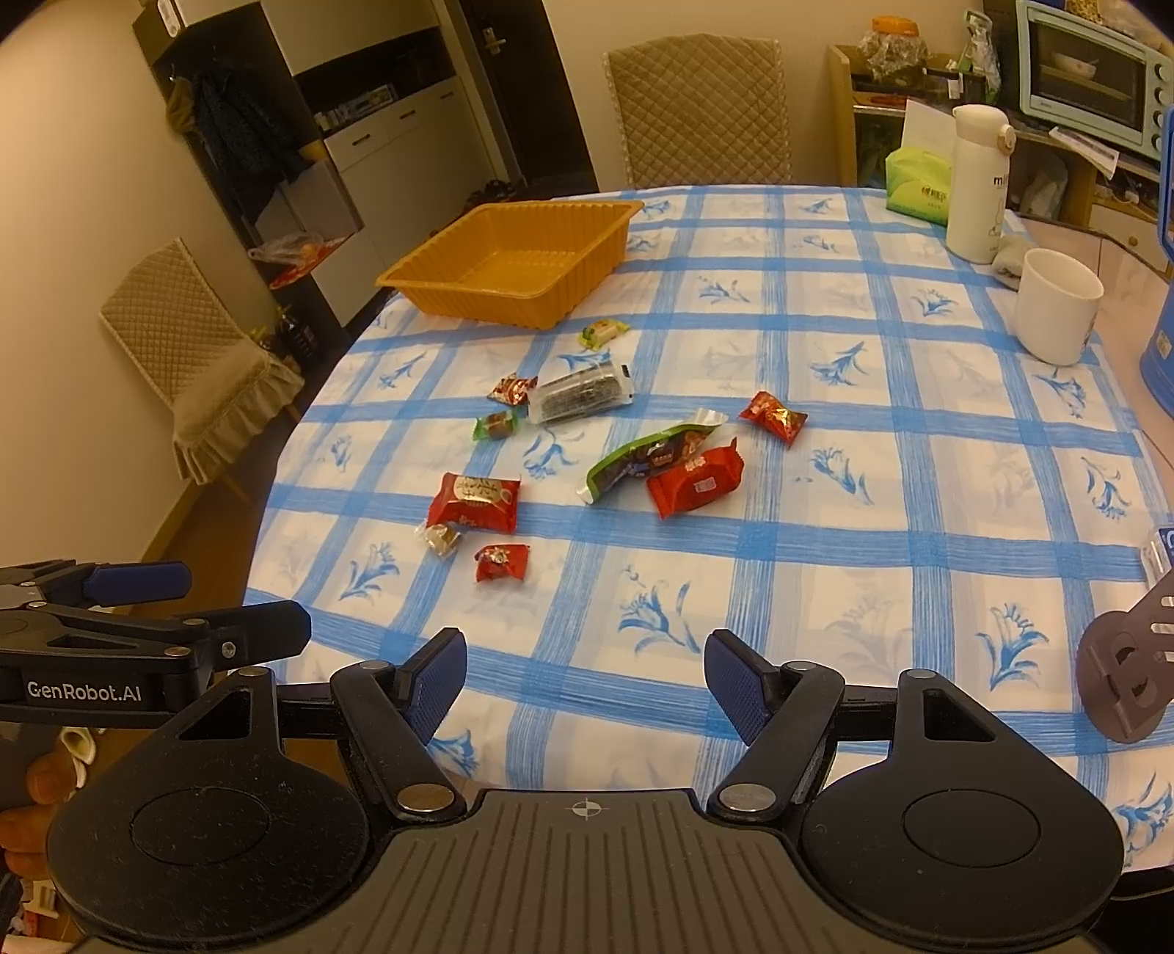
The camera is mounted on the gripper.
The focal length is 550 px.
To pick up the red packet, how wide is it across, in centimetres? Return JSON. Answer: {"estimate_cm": 3.3}
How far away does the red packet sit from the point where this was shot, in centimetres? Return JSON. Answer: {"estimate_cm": 34.4}
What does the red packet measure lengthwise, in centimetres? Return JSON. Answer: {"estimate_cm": 6.6}
